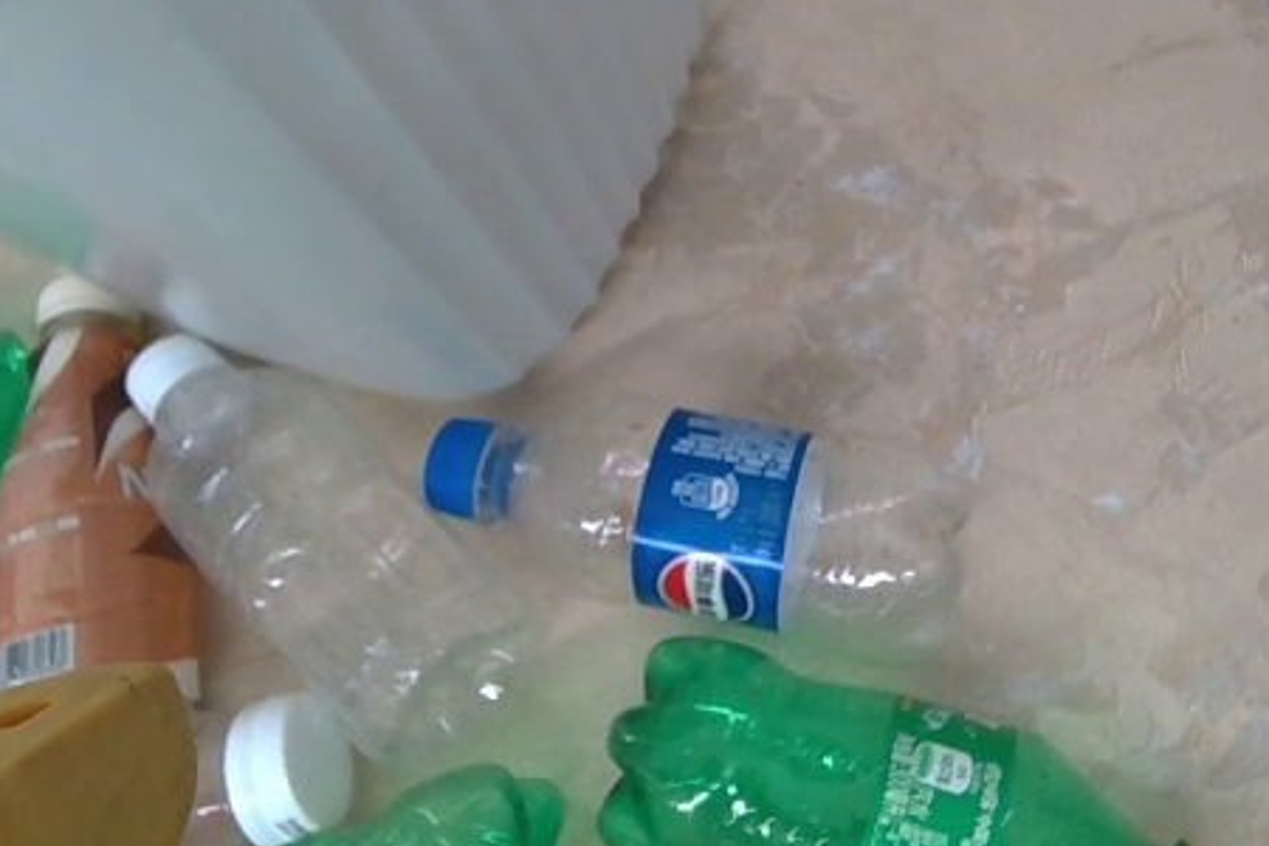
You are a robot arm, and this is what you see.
<question>Would a person carrying the blue-capped Pepsi bottle located at (683, 511) over to the green bottle located at (909, 807) have to move it toward the right or the left side of the photo?</question>
<answer>right</answer>
<question>Within the camera frame, is the green bottle located at (909, 807) situated up or down from the blue-capped Pepsi bottle located at (683, 511)?</question>
<answer>down</answer>
<question>Is the blue-capped Pepsi bottle located at (683, 511) narrower than a width of 5 inches? Write 1 for yes and 0 for no.</question>
<answer>1</answer>
